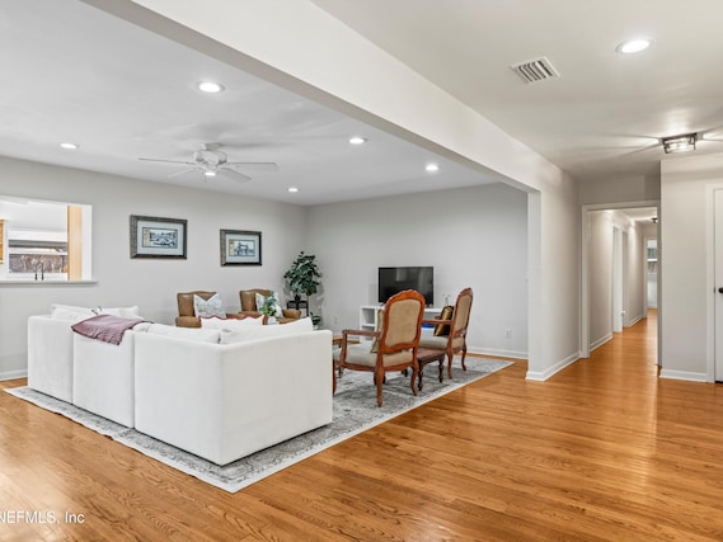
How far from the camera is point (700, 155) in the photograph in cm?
509

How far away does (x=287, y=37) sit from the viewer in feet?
6.72

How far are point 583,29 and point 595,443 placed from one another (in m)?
2.67

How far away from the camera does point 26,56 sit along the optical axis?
273 cm

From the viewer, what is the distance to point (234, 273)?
7.69 m

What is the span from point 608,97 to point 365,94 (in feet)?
6.67

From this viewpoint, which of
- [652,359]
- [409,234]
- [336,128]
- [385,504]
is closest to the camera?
[385,504]

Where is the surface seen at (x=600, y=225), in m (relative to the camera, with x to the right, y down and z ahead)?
(3.94, -0.75, 7.69)

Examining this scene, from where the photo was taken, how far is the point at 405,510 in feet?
7.68

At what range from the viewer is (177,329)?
3306 mm

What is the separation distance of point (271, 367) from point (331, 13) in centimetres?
214

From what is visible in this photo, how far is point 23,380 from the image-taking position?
16.6ft

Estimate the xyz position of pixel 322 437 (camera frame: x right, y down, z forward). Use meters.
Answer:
(-0.29, 1.21, 3.34)

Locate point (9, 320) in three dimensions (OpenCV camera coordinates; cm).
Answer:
(-403, 57, 517)

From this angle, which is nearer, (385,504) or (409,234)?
(385,504)

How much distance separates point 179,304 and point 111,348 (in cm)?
304

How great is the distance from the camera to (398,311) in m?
4.26

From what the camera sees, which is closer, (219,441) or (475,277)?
(219,441)

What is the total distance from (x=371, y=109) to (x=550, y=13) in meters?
1.00

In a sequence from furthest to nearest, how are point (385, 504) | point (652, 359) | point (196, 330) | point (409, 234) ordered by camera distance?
point (409, 234)
point (652, 359)
point (196, 330)
point (385, 504)

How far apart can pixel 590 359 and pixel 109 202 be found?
6863 millimetres

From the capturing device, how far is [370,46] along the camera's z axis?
101 inches

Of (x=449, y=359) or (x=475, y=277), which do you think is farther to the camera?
(x=475, y=277)
